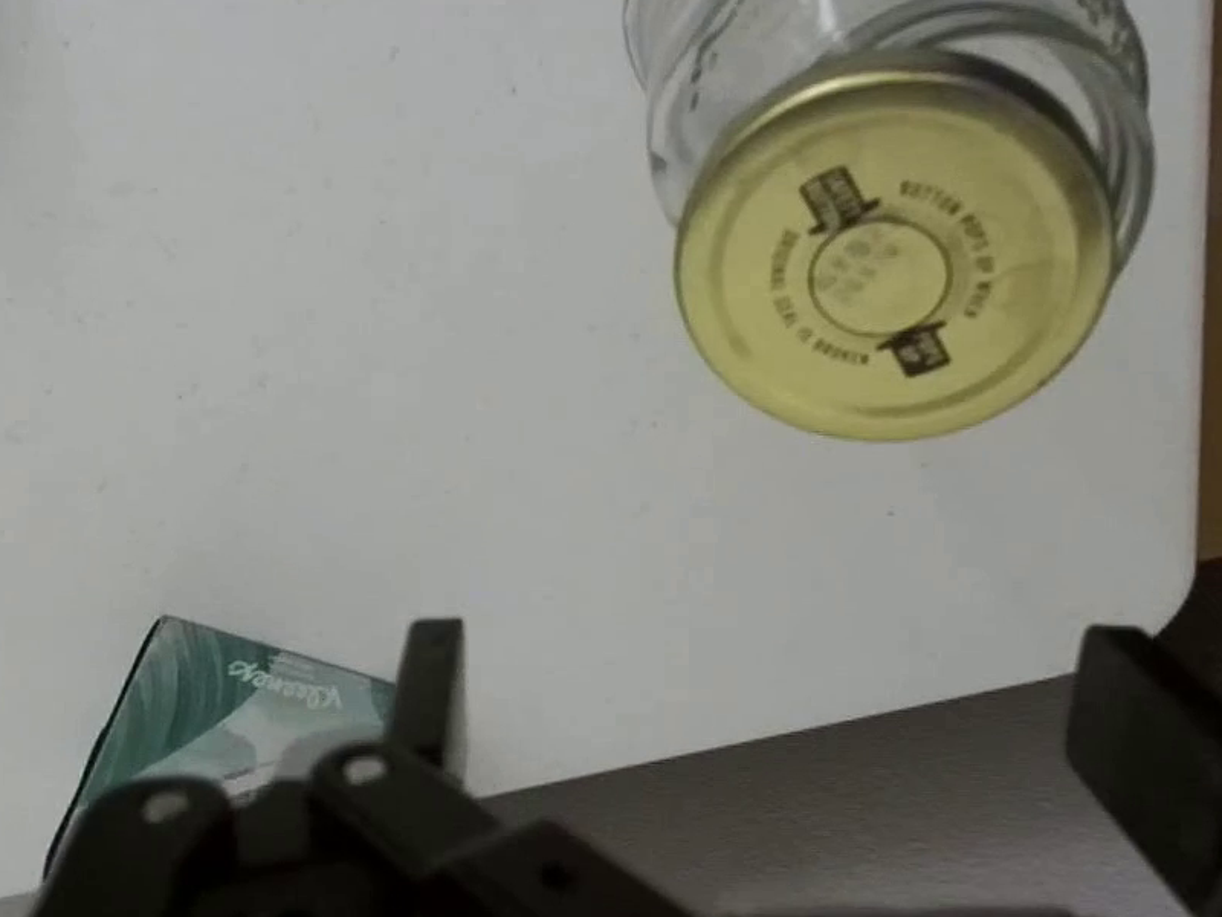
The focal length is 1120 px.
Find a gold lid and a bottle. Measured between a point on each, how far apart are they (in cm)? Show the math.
Gold lid: pixel (895, 242), depth: about 17.6 cm
Bottle: pixel (903, 123), depth: about 16.4 cm
Gap across the image: about 1.5 cm
Depth gap = 17.6 - 16.4 = 1.2 cm
Straight-line distance = sqrt(gap across the image^2 + depth gap^2) = sqrt(1.5^2 + 1.2^2) = 1.9 cm
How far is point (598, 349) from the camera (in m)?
0.384
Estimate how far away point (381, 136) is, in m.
0.341
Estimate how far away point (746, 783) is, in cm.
66.1
